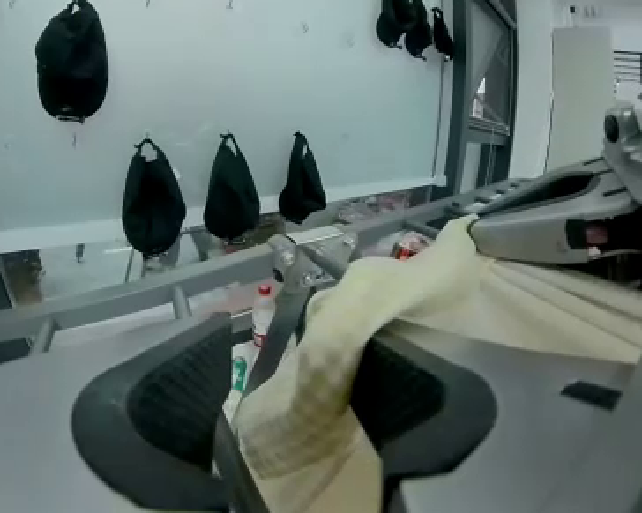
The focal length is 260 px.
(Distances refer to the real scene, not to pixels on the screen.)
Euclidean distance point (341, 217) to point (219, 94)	775 mm.
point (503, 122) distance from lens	1535 mm.
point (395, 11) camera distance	648 mm.
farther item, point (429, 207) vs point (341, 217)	Point (341, 217).
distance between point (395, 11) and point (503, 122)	1349 mm.
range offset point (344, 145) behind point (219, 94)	295 mm.
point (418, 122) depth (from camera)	988 mm.
